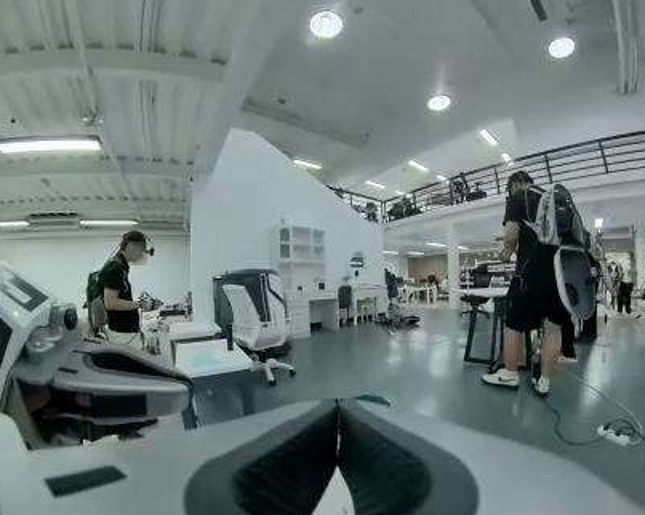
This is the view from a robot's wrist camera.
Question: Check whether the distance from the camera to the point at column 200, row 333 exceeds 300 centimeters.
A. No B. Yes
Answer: A

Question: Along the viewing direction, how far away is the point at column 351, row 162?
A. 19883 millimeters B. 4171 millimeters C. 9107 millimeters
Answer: C

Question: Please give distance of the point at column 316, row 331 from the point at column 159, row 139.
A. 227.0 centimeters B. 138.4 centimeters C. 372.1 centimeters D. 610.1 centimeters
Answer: C

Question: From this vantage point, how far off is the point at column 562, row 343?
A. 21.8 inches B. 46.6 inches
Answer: B

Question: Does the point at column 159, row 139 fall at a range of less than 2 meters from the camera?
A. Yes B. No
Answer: B

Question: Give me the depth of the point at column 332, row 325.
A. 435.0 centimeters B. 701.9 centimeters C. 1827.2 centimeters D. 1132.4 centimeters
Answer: A

